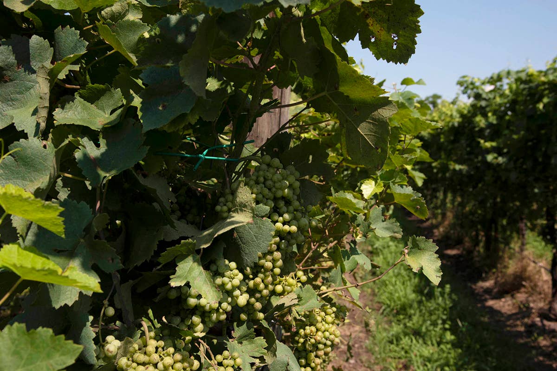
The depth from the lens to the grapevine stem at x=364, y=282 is 78.0 cm.
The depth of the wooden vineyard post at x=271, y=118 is 86.1 cm.
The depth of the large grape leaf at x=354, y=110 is 63.4 cm.
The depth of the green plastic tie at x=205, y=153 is 63.1 cm.
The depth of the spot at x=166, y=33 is 53.2 cm.
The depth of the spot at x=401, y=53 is 62.7 cm.
